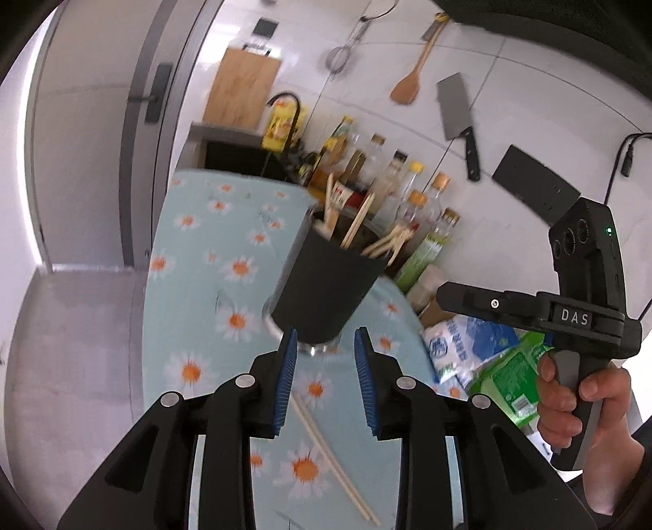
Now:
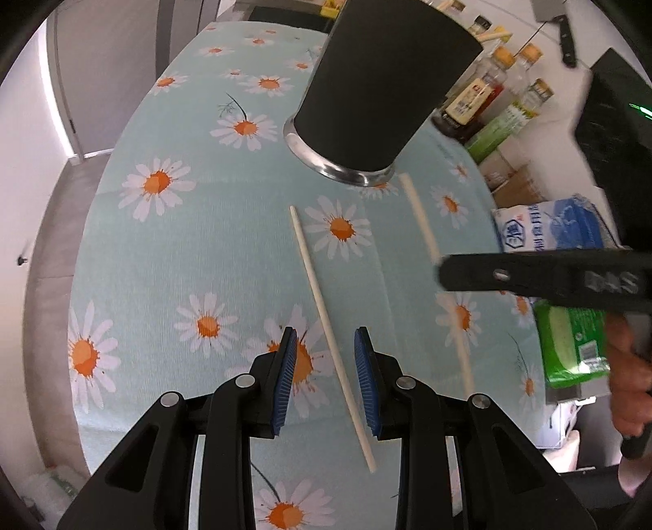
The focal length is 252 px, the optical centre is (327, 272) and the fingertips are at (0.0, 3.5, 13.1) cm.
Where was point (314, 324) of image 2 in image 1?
[313, 447]
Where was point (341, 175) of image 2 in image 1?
[308, 352]
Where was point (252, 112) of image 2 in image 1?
[237, 303]
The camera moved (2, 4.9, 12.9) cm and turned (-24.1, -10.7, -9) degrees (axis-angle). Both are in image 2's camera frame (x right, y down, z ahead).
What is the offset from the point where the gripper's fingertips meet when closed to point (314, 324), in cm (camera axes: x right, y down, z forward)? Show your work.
Same point in image 1: (313, 447)
Lens distortion: too large to triangulate
Depth by eye ≈ 15.5 cm
Right of the camera = (x - centre x) × depth / focal length = (314 - 327) × 15.5 / 252 = -0.8 cm
Down from the camera = (y - centre y) × depth / focal length = (324 - 272) × 15.5 / 252 = 3.2 cm
From the fingertips = (right, down, depth) - fingertips = (-0.8, 3.2, 15.5) - (0.0, 3.5, 13.1) = (-0.8, -0.3, 2.4) cm
Between the fingers? no
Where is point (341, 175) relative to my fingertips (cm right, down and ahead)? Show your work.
Same point in image 1: (308, 352)
Lens distortion: too large to triangulate
Depth by eye ≈ 20.8 cm
Right of the camera ≈ 1.2 cm
Down from the camera ≈ -8.5 cm
From the fingertips = (right, down, depth) - fingertips = (1.2, -8.5, 20.8) - (0.0, 3.5, 13.1) = (1.2, -12.0, 7.7) cm
Between the fingers? no
